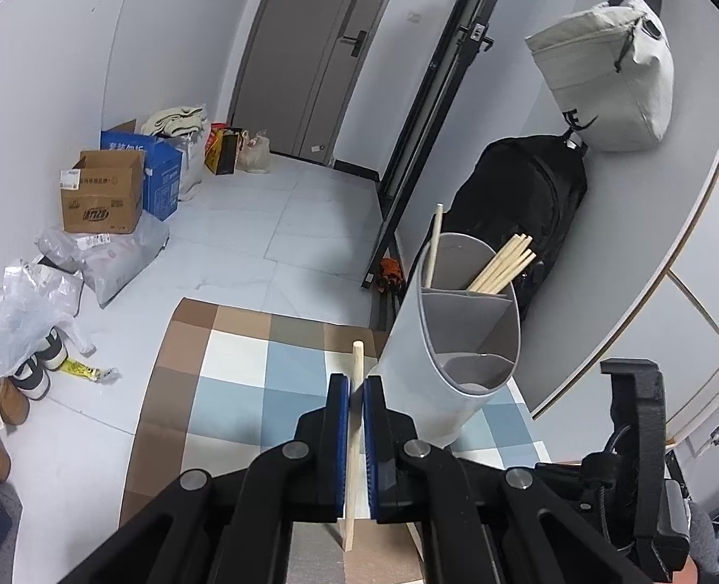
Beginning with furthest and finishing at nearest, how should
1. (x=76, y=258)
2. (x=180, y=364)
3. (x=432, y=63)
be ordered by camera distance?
(x=432, y=63), (x=76, y=258), (x=180, y=364)

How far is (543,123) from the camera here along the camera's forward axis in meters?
0.589

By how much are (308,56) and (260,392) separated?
2366mm

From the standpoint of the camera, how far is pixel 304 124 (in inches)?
85.49

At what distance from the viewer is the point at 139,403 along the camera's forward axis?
0.587m

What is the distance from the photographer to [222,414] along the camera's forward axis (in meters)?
0.253

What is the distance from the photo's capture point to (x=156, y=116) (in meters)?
1.027

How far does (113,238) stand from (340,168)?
6.150 feet

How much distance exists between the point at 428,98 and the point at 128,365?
80.46 inches

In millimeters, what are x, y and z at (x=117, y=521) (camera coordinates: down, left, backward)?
(425, 453, -370)

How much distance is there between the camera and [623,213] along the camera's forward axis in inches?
14.47

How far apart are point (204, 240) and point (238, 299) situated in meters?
0.356

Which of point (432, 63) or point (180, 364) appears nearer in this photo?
point (180, 364)

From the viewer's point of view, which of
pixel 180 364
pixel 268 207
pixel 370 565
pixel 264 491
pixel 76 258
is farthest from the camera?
pixel 268 207

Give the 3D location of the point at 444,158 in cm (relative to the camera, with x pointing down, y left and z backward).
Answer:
(-52.0, -33.0, -117.4)

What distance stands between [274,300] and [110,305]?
52.6cm

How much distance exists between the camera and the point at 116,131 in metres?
0.876

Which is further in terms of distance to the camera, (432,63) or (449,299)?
(432,63)

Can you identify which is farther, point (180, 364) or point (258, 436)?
point (180, 364)

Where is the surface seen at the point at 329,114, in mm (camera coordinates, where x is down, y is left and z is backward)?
(-1294, 207, -2126)

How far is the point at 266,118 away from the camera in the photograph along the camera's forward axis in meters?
2.126

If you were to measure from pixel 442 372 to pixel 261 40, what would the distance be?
251.1 cm

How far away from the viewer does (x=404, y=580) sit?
179mm
